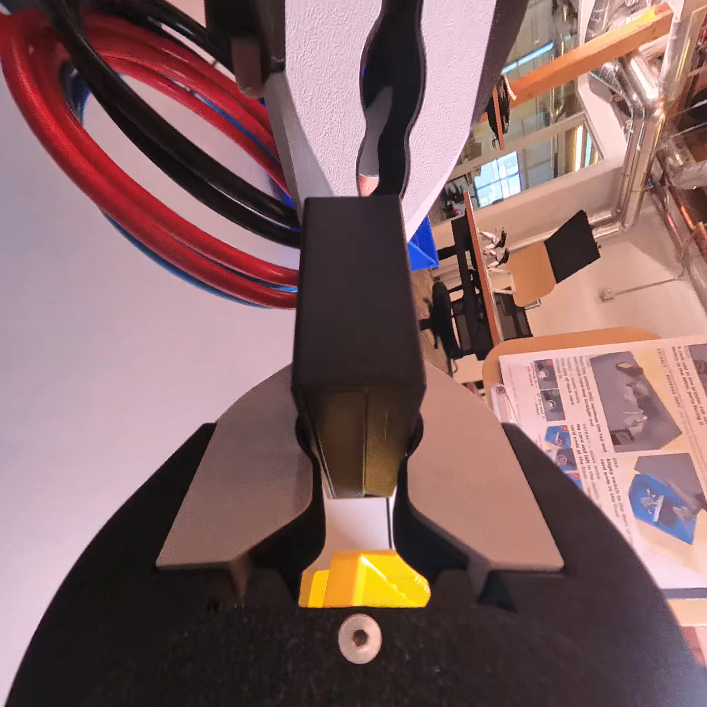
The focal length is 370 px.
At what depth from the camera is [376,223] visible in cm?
8.5

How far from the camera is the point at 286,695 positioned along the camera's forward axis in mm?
41

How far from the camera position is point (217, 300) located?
271mm

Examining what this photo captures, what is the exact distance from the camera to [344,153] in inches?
4.35

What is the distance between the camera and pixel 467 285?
2.131 meters

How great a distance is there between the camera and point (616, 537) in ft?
0.207

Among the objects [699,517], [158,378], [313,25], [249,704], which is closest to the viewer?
[249,704]

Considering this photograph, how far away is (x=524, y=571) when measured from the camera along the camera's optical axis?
5.8 centimetres

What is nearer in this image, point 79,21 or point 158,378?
point 79,21

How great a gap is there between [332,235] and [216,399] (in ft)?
0.638

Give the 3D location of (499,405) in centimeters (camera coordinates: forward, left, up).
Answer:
(45.6, -18.5, -6.6)

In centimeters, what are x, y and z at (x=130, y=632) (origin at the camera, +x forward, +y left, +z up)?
(5.1, 3.3, -4.1)

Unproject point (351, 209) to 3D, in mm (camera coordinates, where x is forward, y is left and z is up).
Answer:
(88, 0, 33)

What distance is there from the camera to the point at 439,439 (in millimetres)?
87

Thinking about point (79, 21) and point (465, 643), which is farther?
point (79, 21)

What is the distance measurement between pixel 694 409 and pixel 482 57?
50.7 centimetres

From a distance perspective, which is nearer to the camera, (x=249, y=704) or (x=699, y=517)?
(x=249, y=704)

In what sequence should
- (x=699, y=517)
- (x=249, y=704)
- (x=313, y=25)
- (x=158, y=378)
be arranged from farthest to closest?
(x=699, y=517) → (x=158, y=378) → (x=313, y=25) → (x=249, y=704)

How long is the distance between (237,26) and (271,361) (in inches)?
8.96

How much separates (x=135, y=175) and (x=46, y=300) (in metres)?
0.107

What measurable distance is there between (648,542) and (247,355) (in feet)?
1.531

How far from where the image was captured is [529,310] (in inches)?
193.83

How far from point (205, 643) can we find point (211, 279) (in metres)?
0.088
